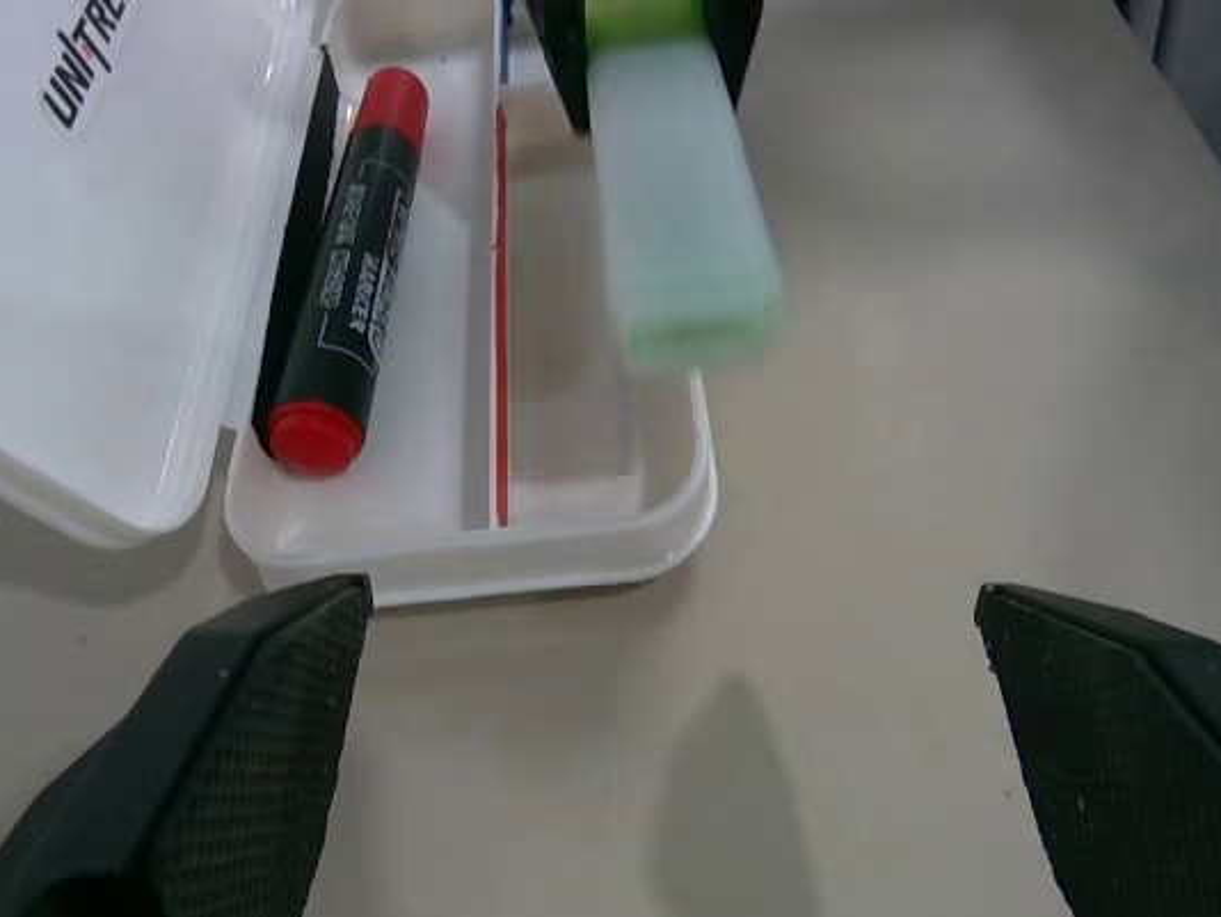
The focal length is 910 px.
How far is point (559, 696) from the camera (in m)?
0.158
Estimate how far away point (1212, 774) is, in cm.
6.5
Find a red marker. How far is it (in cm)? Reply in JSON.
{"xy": [348, 275], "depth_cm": 18.2}
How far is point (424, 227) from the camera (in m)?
0.213
